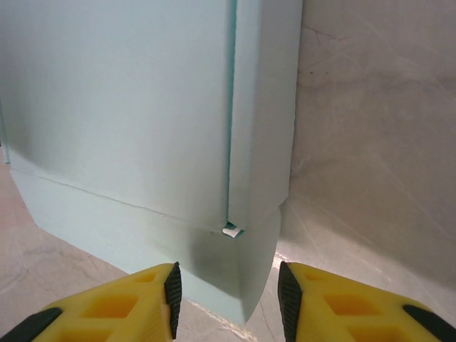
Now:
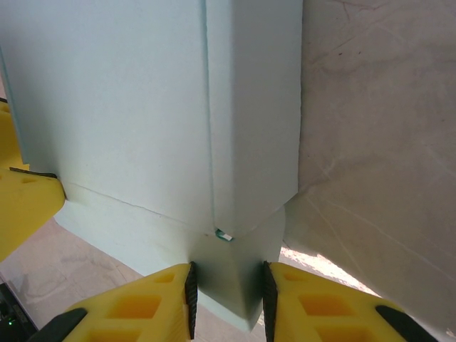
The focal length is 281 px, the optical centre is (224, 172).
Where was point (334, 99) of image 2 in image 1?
[305, 109]
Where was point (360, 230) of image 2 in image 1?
[320, 219]
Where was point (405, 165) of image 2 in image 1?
[357, 166]
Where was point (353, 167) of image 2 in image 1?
[317, 166]
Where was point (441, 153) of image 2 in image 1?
[384, 158]
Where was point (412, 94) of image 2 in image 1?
[364, 110]
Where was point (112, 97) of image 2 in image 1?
[113, 94]
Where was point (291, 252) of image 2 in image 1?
hidden
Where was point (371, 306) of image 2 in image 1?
on the gripper
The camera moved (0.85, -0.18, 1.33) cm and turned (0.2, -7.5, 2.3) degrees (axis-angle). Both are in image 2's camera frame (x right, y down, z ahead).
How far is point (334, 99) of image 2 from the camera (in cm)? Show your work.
Same point in image 1: (305, 109)
Lens distortion: small
With the camera's turn undone = (305, 109) rotated by (-0.2, 7.5, -2.3) degrees = (344, 103)
Shift in x = 344 - 334 = 10 px
Pixels from centre = 344 - 224 = 120 px
Depth = (focal length × move right - pixels from centre × move ahead) / shift = (281 × 0.85 - 120 × 1.33) / 10 = (238.85 - 159.6) / 10 = 79.25 / 10 = 7.9 cm
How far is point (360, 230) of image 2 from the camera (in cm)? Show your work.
Same point in image 1: (320, 219)
Lens distortion: small
With the camera's turn undone = (320, 219) rotated by (-0.2, 7.5, -2.3) degrees = (365, 218)
Shift in y = 218 - 230 = -12 px
Pixels from centre = 218 - 172 = 46 px
Depth = (focal length × move down - pixels from centre × move ahead) / shift = (281 × (-0.18) - 46 × 1.33) / (-12) = (-50.58 - 61.18) / (-12) = -111.76 / (-12) = 9.3 cm
